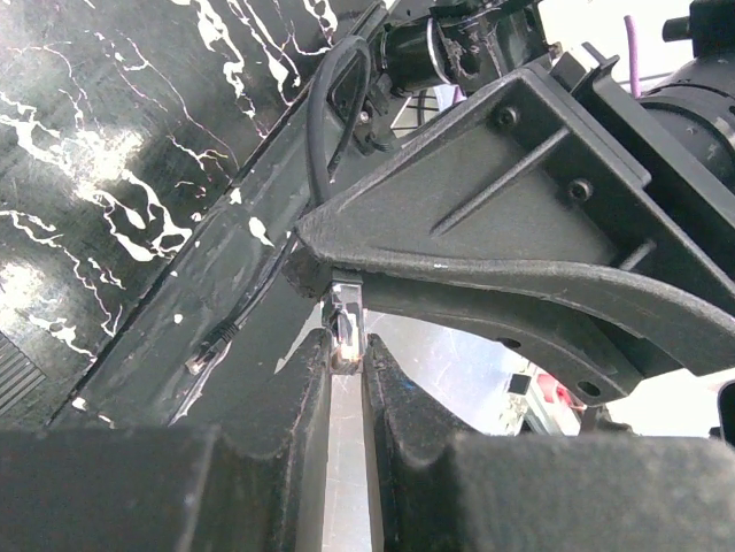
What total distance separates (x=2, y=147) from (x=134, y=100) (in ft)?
0.26

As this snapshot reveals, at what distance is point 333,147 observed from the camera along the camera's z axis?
434 mm

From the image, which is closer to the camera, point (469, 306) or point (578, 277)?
point (578, 277)

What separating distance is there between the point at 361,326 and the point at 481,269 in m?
0.04

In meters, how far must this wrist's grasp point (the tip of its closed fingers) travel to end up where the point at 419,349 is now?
0.41

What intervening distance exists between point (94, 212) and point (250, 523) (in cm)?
28.6

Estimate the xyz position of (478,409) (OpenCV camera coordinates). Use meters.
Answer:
(0.146, 0.177, 0.658)

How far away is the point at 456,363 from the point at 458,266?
496 millimetres

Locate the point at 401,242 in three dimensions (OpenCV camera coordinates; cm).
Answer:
(0.9, -0.9, 13.2)

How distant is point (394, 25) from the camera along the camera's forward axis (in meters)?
0.46

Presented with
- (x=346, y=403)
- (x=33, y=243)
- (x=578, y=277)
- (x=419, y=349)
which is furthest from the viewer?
(x=419, y=349)

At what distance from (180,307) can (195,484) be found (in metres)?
0.32

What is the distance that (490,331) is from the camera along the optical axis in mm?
169

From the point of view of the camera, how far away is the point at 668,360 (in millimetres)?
155

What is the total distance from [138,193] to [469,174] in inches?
9.39

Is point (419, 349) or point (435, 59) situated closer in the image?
point (435, 59)

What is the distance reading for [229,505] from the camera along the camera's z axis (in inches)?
1.66

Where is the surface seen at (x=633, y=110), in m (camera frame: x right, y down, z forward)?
(0.076, -0.047, 0.143)

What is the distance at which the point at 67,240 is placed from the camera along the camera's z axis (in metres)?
0.28

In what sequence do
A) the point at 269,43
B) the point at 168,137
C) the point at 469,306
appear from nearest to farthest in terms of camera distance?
the point at 469,306
the point at 168,137
the point at 269,43

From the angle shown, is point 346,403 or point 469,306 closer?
point 469,306

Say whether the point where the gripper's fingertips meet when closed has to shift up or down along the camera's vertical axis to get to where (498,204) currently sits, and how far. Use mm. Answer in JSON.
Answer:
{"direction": "up", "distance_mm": 39}

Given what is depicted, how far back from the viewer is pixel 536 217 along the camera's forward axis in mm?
139

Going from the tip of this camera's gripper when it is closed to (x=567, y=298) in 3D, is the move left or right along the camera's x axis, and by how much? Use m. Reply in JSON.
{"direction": "right", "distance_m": 0.061}

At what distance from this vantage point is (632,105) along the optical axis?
144 millimetres

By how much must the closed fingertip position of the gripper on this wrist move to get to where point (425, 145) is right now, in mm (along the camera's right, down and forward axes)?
(23, -55, -12)

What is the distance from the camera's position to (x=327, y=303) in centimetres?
13.3
